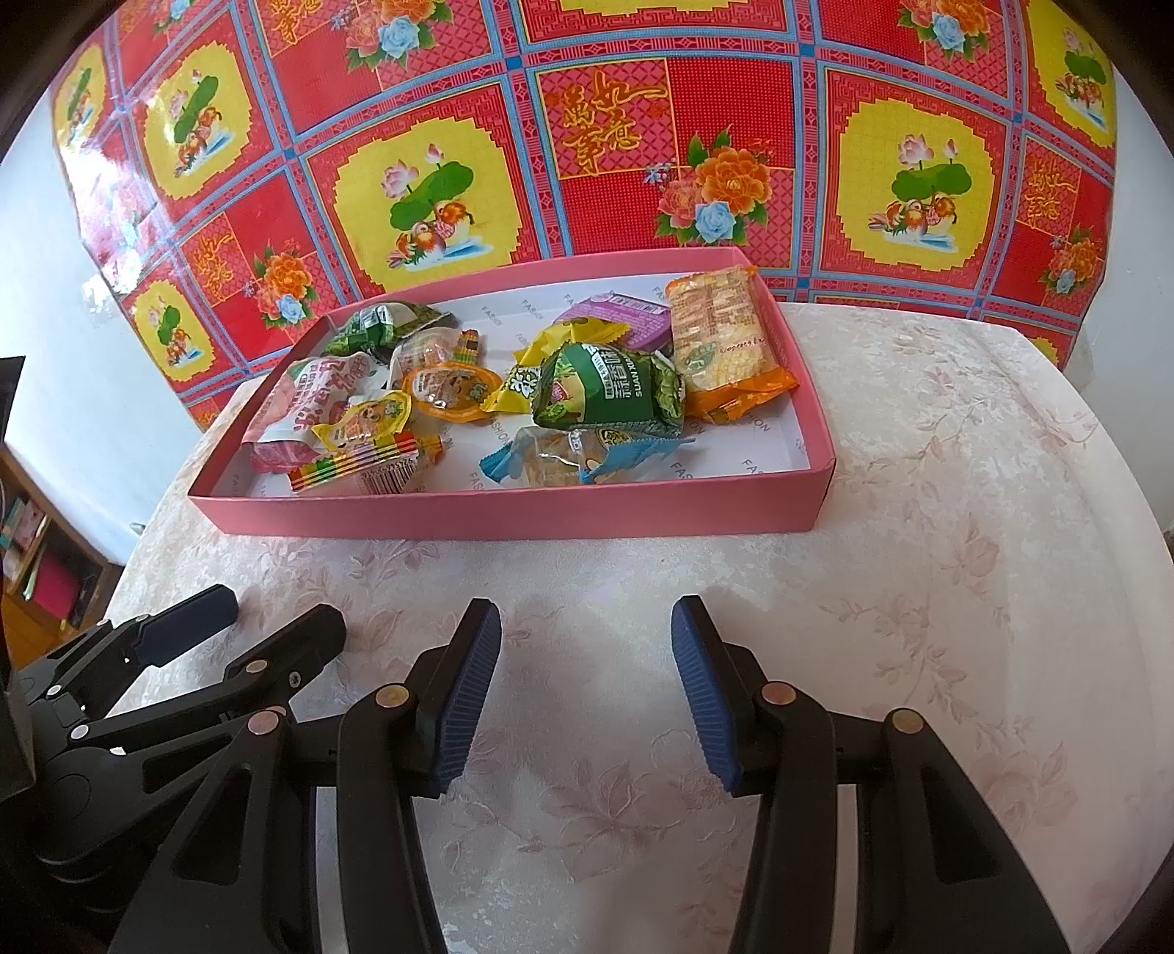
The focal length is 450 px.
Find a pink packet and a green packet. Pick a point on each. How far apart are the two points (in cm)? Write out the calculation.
Pink packet: at (650, 323), depth ≈ 19.6 cm
Green packet: at (588, 385), depth ≈ 14.3 cm
Offset in the image plane ≈ 5.2 cm
Depth offset = 19.6 - 14.3 = 5.3 cm
Total distance = √(offset in the image plane² + depth offset²) = √(5.2² + 5.3²) = 7.4 cm
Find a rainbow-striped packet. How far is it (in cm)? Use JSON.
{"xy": [385, 461], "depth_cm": 14.4}
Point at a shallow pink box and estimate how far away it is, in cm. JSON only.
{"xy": [780, 501], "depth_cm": 12.6}
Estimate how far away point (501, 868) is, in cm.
8.7
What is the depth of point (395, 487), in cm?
15.1
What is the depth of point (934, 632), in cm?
10.6
